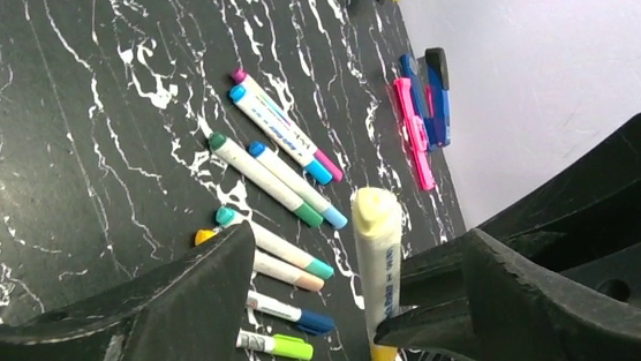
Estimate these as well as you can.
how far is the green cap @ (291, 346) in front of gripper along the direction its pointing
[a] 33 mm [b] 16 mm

a

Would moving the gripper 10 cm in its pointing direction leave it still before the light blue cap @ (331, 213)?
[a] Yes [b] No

a

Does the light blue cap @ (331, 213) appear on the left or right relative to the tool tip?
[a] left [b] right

a

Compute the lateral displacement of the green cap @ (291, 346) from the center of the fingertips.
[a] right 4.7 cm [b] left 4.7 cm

b

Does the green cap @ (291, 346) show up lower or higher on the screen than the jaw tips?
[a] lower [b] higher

a

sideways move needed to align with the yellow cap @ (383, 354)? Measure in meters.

right 0.011 m

